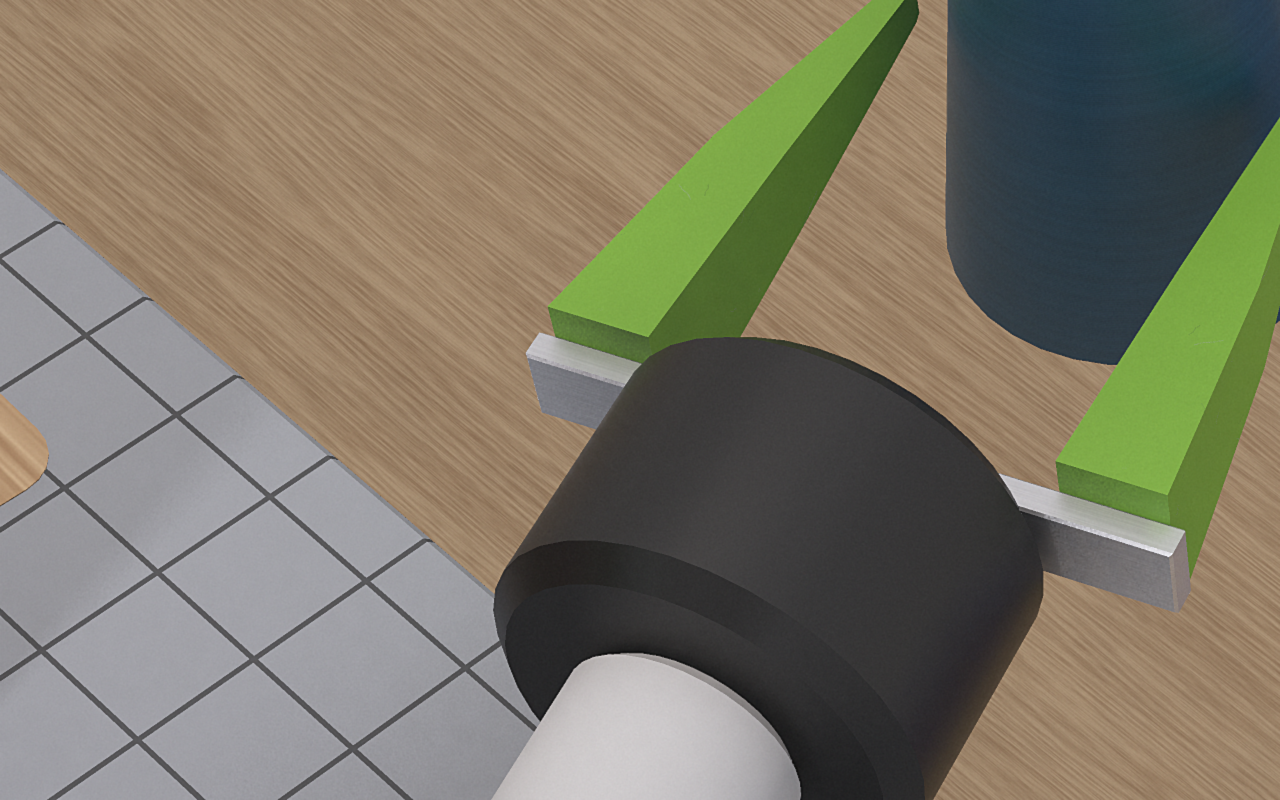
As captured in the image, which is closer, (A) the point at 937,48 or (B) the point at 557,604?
(B) the point at 557,604

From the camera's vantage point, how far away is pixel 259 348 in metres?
1.764

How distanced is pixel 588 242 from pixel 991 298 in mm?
988

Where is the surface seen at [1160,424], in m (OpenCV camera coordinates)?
(0.086, 0.004, 0.721)

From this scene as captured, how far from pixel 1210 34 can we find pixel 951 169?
72 millimetres

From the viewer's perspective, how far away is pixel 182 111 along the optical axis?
6.069 feet

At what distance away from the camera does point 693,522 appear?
0.689 m

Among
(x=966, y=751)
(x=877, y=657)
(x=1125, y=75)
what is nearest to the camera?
(x=877, y=657)

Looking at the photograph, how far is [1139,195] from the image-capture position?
78.9 centimetres

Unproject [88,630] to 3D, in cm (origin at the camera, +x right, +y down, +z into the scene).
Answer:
(-10.3, 4.3, 81.5)

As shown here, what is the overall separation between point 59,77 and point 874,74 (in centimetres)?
109.7

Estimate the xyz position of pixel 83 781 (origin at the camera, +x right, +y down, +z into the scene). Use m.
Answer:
(-0.101, 0.069, 0.792)

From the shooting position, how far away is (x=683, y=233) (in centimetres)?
76.7

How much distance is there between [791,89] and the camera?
0.792 m

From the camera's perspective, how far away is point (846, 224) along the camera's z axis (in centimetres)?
182.2

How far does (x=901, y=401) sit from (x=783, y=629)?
0.153 ft

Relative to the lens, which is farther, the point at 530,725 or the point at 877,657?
the point at 530,725

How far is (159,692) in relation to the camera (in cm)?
80.6

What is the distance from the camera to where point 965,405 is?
175.9 centimetres

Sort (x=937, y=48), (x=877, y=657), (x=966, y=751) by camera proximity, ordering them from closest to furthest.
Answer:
(x=877, y=657), (x=966, y=751), (x=937, y=48)

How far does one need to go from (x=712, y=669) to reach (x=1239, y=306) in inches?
4.54

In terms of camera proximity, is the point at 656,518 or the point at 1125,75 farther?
the point at 1125,75

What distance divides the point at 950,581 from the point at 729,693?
4.0 centimetres
